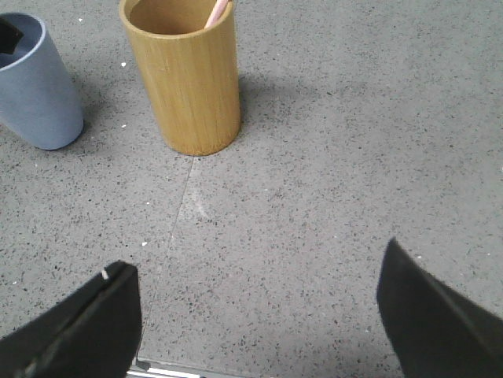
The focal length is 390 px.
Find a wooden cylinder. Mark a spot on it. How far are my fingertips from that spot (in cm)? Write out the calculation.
Where the fingertips would meet: at (258, 286), depth ≈ 11.7 cm
Wooden cylinder: at (185, 61), depth ≈ 27.5 cm
Ahead = object depth - fingertip depth = 27.5 - 11.7 = 15.8 cm
Right of the fingertips ≈ -4.8 cm
Down from the fingertips ≈ -11.6 cm
Straight-line distance = √(ahead² + right² + down²) = √(15.8² + (-4.8)² + (-11.6)²) = 20.2 cm
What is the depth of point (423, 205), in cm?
33.0
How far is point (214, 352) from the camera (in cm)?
27.4
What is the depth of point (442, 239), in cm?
31.2
